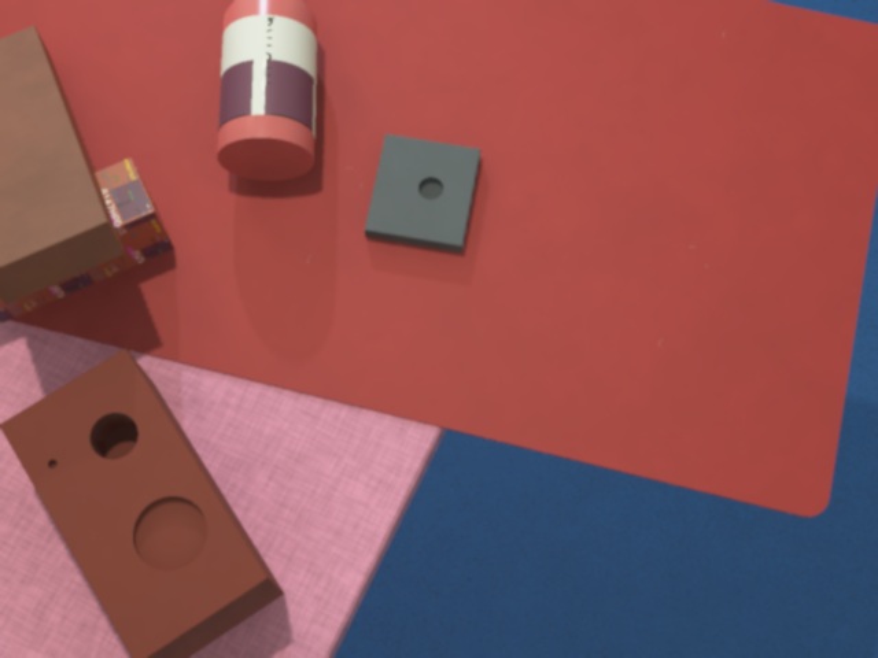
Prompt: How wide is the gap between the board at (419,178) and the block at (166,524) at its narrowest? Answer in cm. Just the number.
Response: 16

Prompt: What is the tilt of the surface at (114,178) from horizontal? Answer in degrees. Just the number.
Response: 0

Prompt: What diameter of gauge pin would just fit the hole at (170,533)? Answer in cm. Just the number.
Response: 4

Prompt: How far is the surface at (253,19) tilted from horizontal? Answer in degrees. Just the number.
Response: 13

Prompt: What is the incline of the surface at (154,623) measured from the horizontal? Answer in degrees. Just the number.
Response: 0

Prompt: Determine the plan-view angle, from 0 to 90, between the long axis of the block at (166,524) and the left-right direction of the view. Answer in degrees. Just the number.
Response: 56

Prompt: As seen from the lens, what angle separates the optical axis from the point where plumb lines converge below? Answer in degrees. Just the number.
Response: 19

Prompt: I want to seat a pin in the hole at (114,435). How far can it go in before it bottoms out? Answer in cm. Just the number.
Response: 3

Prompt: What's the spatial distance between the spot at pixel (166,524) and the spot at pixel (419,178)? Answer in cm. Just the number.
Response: 26

